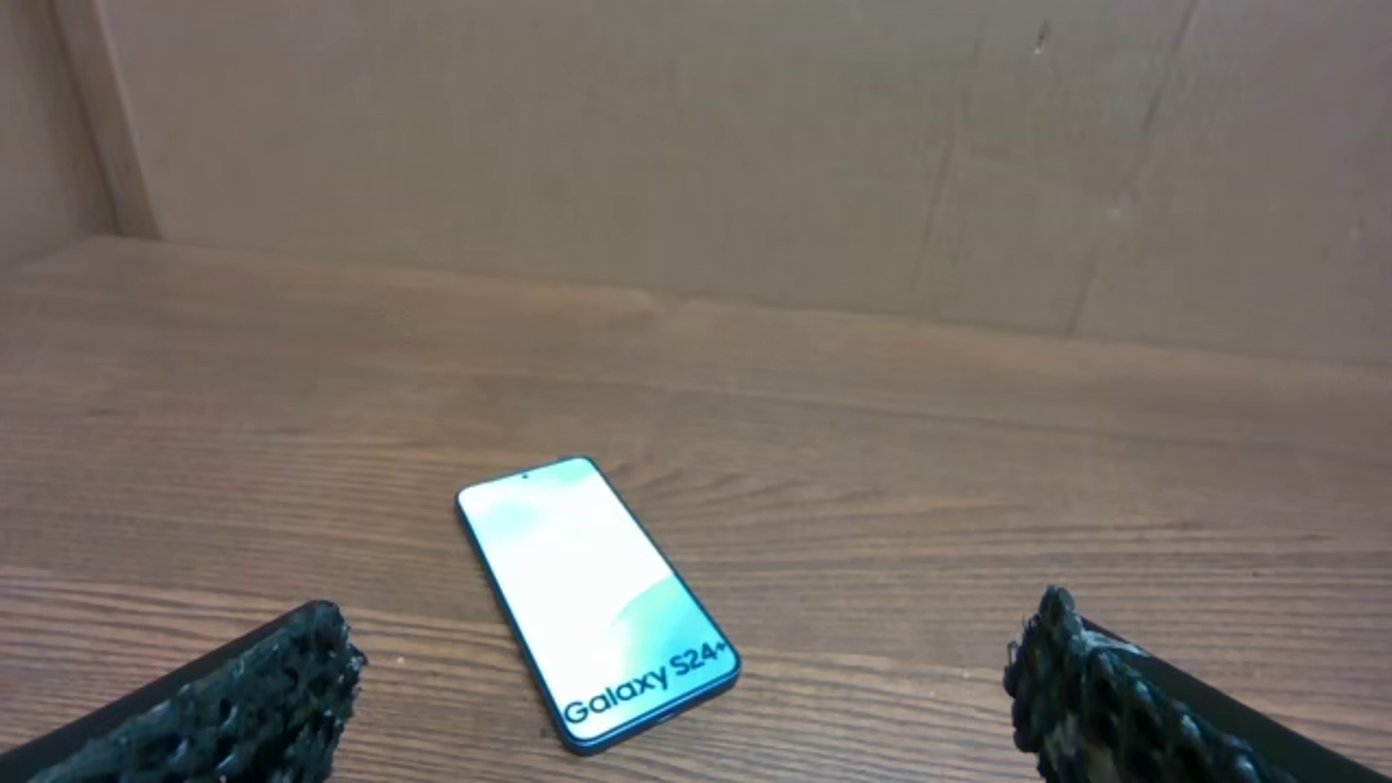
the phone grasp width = 7.4 centimetres
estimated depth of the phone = 28.5 centimetres
